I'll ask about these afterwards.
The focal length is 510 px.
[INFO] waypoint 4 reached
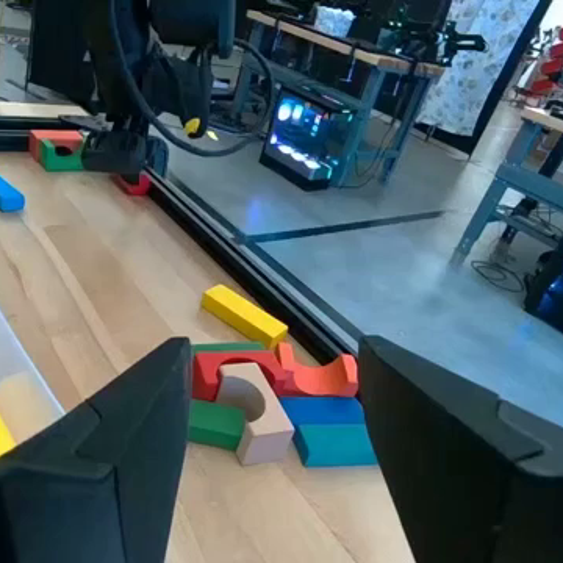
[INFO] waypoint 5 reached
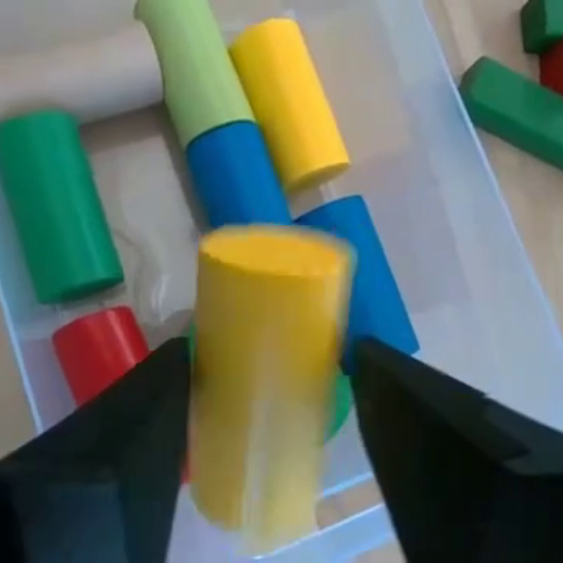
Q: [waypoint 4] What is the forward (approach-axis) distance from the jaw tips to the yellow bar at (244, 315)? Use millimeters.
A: 300 mm.
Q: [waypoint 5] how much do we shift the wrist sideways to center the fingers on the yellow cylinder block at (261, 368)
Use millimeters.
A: Roughly 4 mm left.
